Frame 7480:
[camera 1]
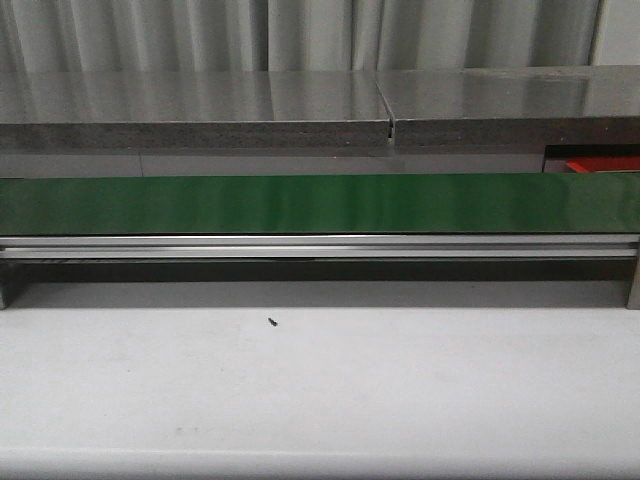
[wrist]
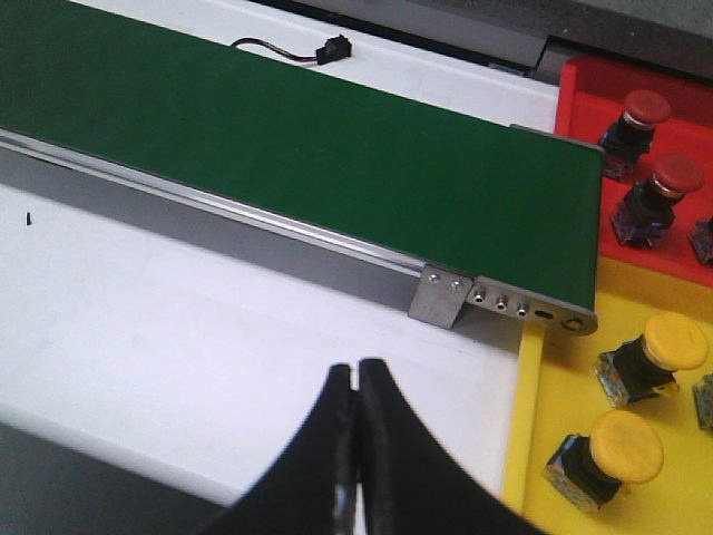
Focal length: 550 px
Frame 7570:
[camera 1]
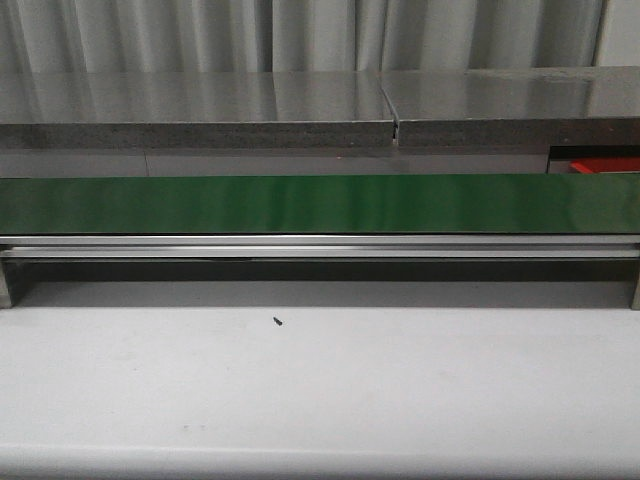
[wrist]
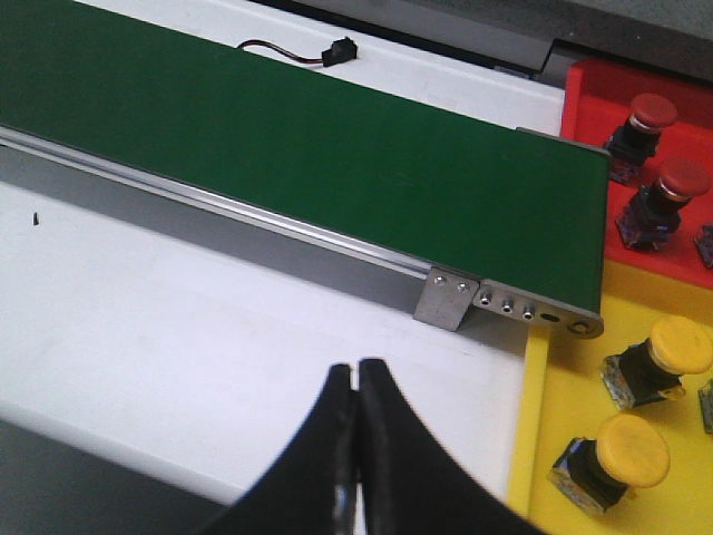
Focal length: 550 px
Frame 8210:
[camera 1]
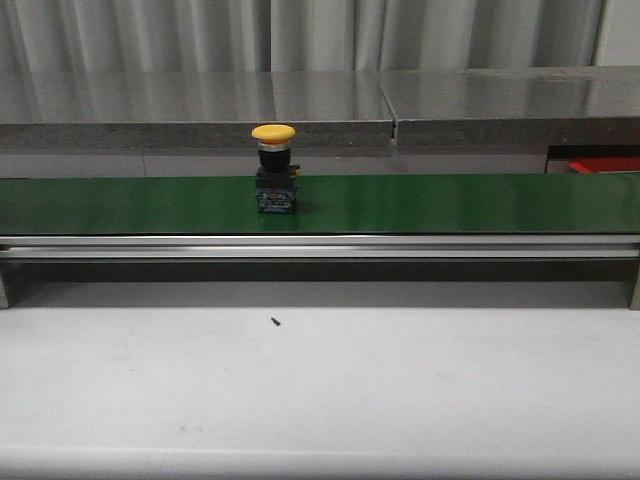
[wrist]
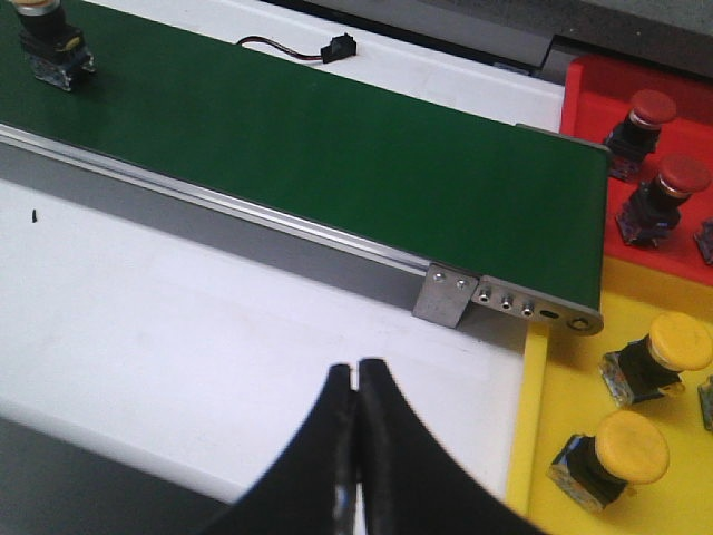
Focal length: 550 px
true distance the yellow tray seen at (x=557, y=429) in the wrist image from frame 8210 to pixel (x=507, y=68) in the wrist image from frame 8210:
390 mm
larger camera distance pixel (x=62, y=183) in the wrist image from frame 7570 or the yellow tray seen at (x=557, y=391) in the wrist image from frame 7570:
Pixel (x=62, y=183) in the wrist image from frame 7570
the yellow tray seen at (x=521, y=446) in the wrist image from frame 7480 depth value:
338 mm
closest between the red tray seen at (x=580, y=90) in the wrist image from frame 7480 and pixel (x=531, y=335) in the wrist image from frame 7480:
Pixel (x=531, y=335) in the wrist image from frame 7480
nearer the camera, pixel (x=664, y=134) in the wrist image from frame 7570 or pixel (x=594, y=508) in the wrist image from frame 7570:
Pixel (x=594, y=508) in the wrist image from frame 7570
